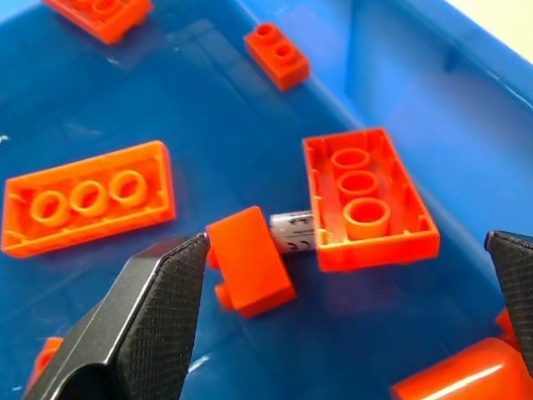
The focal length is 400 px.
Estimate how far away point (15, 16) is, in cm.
22.3
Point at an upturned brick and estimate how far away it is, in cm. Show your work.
Position in the image: (366, 202)
Edge pixels: (311, 206), (418, 192)
Size in the image = √((418 - 311)² + (206 - 192)²) = 108 px
Actual size ≈ 3.3 cm
Distance from the camera = focal length × actual size / size in the image = 400 × 3.3 / 108 = 12.2 cm
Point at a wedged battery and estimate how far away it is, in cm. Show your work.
Position in the image: (291, 232)
Edge pixels: (290, 213), (293, 251)
Size in the image = √((293 - 290)² + (251 - 213)²) = 38 px
Actual size ≈ 1.3 cm
Distance from the camera = focal length × actual size / size in the image = 400 × 1.3 / 38 = 13.7 cm
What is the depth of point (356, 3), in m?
0.14
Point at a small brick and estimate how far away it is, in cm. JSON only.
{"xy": [250, 262], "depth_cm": 13.0}
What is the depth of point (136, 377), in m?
0.06
